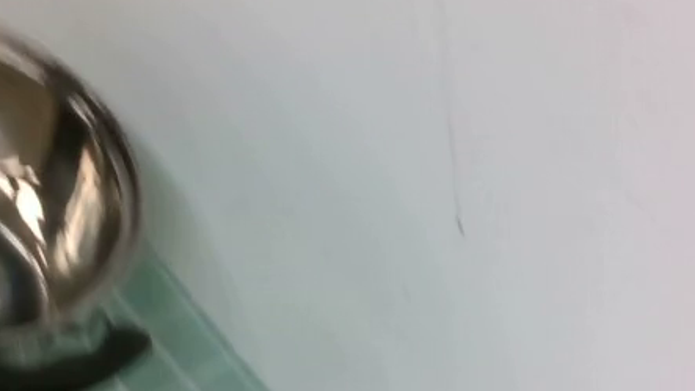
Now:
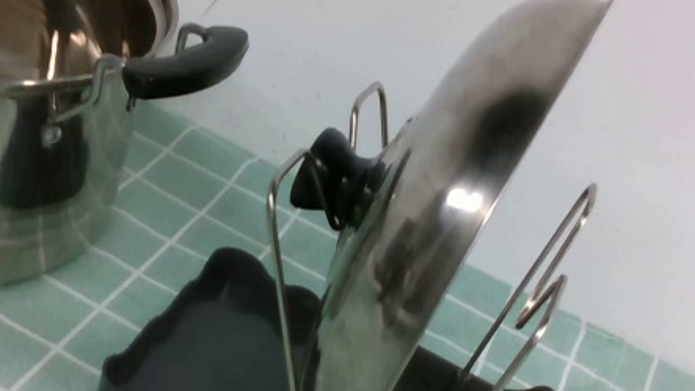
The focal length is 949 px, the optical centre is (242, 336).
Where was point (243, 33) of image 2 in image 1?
[147, 339]
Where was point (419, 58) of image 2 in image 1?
[398, 349]
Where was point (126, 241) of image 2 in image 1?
out of view
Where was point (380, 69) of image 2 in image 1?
[361, 339]
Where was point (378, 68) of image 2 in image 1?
[361, 337]
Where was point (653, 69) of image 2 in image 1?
out of view
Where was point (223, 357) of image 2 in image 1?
out of view
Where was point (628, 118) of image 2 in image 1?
out of view
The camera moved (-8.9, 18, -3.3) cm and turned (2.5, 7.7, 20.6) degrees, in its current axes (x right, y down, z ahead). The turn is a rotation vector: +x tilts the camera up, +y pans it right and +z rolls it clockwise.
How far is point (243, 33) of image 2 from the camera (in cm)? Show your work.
Match in image 1: (147, 339)
Lens distortion: small
Corrected for the turn = (147, 339) rotated by (-2.5, -7.7, -20.6) degrees = (33, 437)
Parallax in y = 437 - 33 = 404 px
Pixels from centre = 437 - 336 = 101 px
Depth = (focal length * move down - pixels from centre * move ahead) / parallax = (949 * 18 - 101 * (-3.3)) / 404 = (17082 - (-333.3)) / 404 = 17415.3 / 404 = 43.1 cm
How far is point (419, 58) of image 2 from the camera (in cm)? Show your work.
Match in image 1: (398, 349)
Lens distortion: small
Corrected for the turn = (398, 349) rotated by (-2.5, -7.7, -20.6) degrees = (274, 357)
Parallax in y = 357 - 58 = 299 px
Pixels from centre = 357 - 336 = 21 px
Depth = (focal length * move down - pixels from centre * move ahead) / parallax = (949 * 18 - 21 * (-3.3)) / 299 = (17082 - (-69.3)) / 299 = 17151.3 / 299 = 57.4 cm
